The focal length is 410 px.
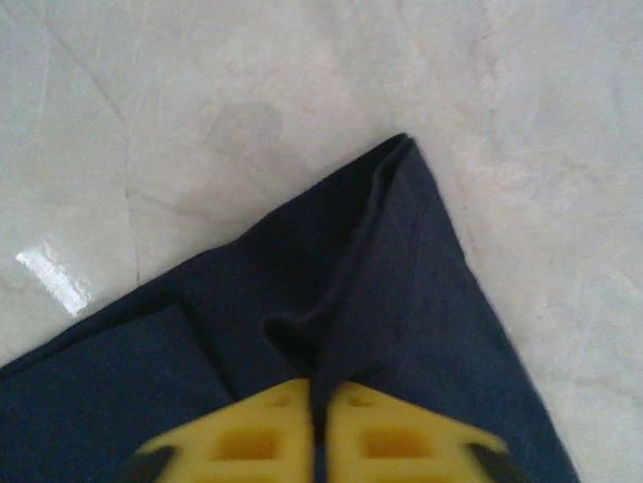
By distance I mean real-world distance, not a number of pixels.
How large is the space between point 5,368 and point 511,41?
236mm

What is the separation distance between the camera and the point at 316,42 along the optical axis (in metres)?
0.150

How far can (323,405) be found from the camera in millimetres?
81

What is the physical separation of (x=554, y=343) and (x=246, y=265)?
0.518 ft

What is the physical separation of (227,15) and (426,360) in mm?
160

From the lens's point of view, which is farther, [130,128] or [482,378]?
[482,378]

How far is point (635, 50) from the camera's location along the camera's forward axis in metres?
0.174

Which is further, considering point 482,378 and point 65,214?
point 482,378

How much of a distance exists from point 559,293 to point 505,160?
73 mm

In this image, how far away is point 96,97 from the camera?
0.464 feet

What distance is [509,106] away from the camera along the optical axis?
17.0 cm

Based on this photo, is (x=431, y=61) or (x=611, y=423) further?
(x=611, y=423)

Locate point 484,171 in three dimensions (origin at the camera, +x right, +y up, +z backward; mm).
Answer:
(69, 30, -175)

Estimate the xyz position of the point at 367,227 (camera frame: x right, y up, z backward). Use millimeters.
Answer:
(18, 5, -164)

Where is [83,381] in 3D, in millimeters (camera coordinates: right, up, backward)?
(-94, -55, -159)

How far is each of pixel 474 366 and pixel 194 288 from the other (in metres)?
0.132

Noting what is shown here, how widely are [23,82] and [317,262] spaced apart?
120mm

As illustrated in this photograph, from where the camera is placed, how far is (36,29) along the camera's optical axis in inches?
5.25

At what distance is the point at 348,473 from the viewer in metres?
0.056

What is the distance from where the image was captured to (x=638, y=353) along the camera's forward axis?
0.217 metres

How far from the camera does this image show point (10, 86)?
136 millimetres
